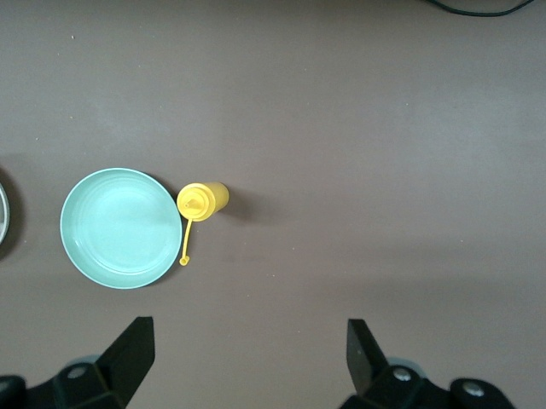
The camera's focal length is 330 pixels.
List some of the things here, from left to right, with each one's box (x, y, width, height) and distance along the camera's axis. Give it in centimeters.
1. turquoise plate: [61, 168, 122, 121]; 55.0 cm
2. yellow squeeze bottle: [177, 182, 52, 84]; 39.4 cm

